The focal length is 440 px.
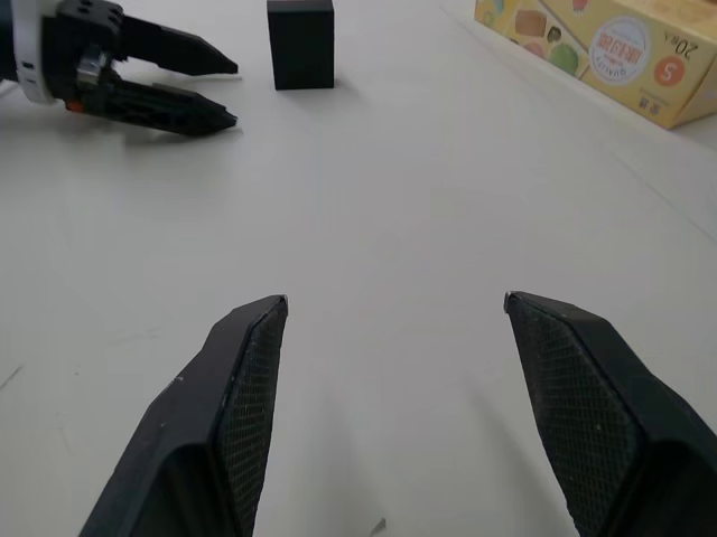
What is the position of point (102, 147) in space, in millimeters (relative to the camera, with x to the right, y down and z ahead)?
(-164, -80, 288)

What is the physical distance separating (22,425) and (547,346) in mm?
190

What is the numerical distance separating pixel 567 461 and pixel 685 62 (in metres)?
0.358

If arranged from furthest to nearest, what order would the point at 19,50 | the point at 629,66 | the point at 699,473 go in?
the point at 629,66 > the point at 19,50 > the point at 699,473

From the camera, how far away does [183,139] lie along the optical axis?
0.978ft

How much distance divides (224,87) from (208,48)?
29mm

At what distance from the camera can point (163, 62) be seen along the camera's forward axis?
32.7 centimetres

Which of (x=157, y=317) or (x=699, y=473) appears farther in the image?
(x=157, y=317)

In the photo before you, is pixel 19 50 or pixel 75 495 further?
pixel 19 50

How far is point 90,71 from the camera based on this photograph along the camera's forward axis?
0.257 meters

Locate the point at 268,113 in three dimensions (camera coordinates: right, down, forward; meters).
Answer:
(-0.062, -0.115, 0.327)

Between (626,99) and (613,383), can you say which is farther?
(626,99)

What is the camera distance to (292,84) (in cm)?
34.2

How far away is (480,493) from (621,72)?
35.2cm

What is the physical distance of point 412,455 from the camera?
0.529ft

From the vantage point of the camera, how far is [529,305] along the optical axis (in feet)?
0.300

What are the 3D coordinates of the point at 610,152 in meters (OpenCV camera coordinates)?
(0.184, -0.083, 0.312)

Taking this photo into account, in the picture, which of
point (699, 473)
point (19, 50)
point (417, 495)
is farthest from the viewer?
point (19, 50)

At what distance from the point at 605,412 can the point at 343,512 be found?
0.111m

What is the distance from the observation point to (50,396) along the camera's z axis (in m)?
0.177

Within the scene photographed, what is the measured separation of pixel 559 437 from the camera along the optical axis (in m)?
0.077

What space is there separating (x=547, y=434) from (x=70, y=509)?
0.519 ft

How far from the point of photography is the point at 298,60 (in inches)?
12.92
